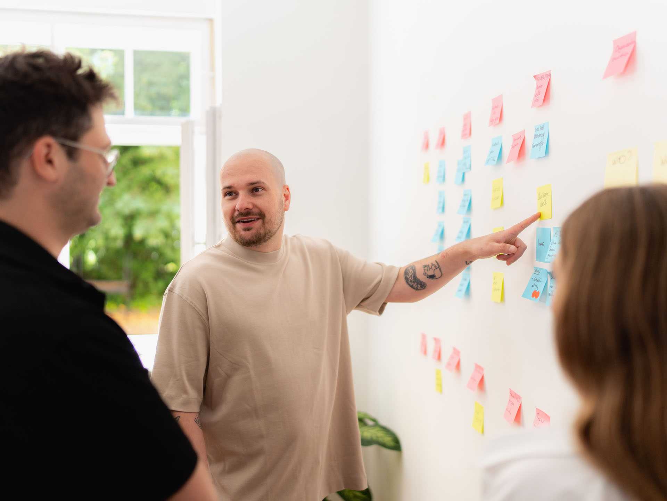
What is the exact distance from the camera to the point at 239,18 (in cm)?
279

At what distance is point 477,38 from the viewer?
162 cm

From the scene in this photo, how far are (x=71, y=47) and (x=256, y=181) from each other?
227cm

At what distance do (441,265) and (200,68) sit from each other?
2.39 metres

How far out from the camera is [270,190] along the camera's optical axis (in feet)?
6.07

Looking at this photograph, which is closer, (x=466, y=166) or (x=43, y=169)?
(x=43, y=169)

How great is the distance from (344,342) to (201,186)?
168cm

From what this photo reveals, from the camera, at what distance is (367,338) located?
2918mm

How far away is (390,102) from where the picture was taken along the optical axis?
2.51 m

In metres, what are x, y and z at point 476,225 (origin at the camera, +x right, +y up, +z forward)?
(0.43, 0.08, 1.65)

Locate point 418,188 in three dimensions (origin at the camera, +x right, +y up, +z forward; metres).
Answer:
(0.33, 0.24, 2.15)

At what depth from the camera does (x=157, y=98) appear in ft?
12.3

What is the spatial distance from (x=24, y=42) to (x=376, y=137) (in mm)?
2224

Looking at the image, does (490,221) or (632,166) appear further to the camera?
(490,221)

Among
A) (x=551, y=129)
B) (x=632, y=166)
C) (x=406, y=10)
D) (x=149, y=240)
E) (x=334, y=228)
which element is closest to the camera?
(x=632, y=166)

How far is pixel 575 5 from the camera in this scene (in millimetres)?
1163

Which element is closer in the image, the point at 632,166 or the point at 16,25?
the point at 632,166

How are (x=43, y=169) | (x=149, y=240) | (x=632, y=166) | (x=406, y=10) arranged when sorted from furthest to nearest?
1. (x=149, y=240)
2. (x=406, y=10)
3. (x=632, y=166)
4. (x=43, y=169)

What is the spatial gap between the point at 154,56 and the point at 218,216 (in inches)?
52.6

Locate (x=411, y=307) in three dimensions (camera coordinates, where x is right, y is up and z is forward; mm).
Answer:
(322, -234, 2262)

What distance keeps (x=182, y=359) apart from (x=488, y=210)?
987mm

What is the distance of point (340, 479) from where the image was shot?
71.8 inches

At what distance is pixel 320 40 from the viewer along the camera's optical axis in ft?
9.37
